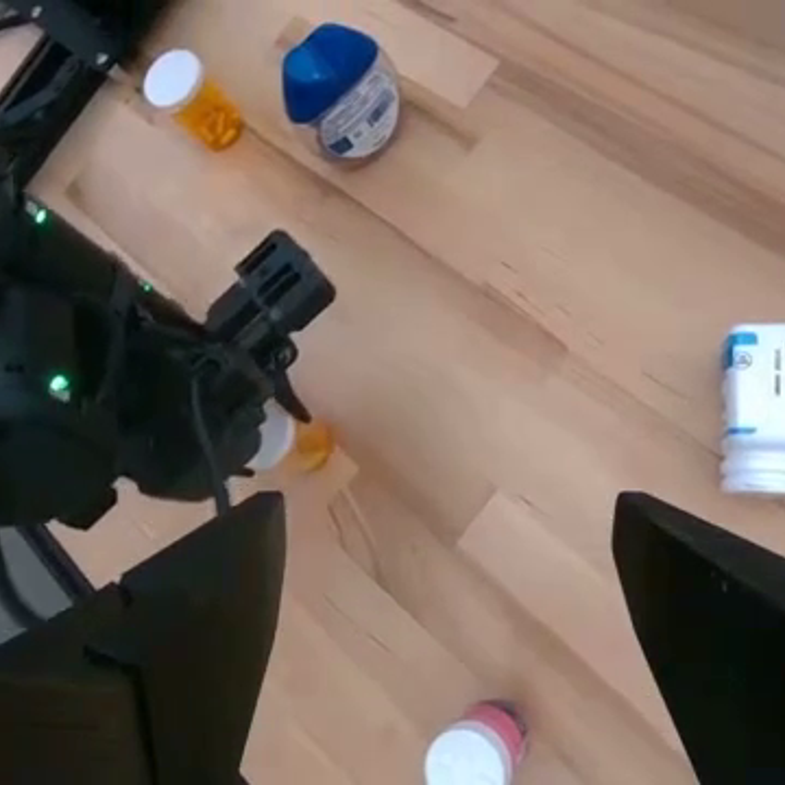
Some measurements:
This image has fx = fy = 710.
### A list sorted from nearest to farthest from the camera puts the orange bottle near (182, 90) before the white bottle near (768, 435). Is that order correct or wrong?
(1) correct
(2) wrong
2

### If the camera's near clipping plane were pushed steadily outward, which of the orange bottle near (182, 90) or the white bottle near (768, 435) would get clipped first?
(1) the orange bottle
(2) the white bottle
2

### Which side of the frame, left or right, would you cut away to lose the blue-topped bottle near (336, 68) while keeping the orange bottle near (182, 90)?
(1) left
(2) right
2

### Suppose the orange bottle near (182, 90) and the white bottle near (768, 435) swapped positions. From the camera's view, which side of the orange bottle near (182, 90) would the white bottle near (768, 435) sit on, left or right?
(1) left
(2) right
1

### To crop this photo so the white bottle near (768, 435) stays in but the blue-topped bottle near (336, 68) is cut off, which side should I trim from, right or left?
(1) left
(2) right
1

